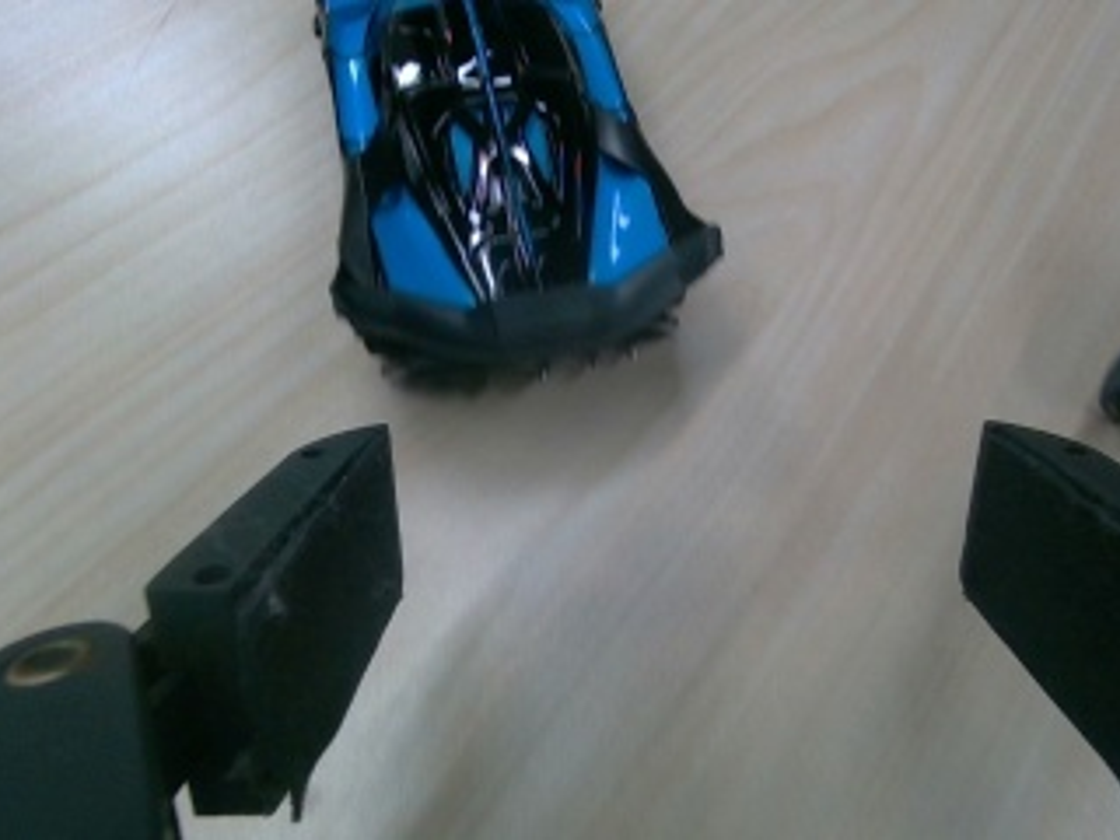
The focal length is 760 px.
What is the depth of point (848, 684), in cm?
13.3
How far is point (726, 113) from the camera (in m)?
0.197
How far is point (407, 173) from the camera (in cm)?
14.3
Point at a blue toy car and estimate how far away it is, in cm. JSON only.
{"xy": [530, 250], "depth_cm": 13.7}
